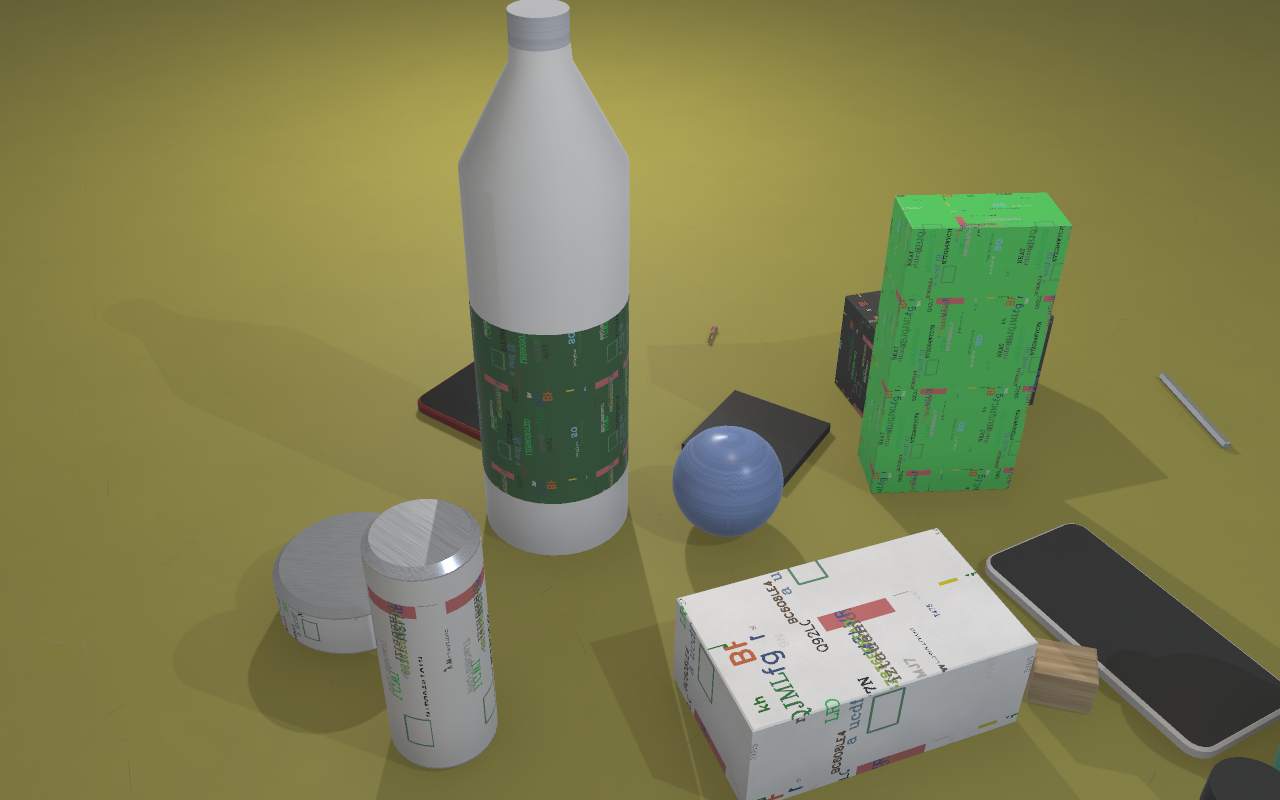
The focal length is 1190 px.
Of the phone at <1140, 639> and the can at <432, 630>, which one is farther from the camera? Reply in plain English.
The more distant is the phone.
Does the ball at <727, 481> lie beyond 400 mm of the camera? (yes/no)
yes
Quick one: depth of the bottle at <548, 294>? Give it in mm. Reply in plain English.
Estimated at 608 mm.
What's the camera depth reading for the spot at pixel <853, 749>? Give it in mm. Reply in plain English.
Somewhere near 571 mm.
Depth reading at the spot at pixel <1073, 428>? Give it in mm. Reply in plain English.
It's about 821 mm away.
